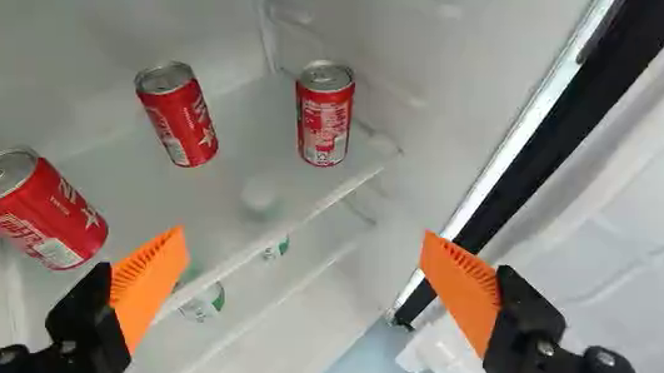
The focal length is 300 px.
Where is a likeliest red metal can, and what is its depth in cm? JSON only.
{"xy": [324, 115], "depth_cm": 28.2}
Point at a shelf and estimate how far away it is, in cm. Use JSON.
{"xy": [239, 158], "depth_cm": 35.7}
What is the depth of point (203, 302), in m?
0.365
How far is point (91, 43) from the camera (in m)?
0.324
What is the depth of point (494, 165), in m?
0.283
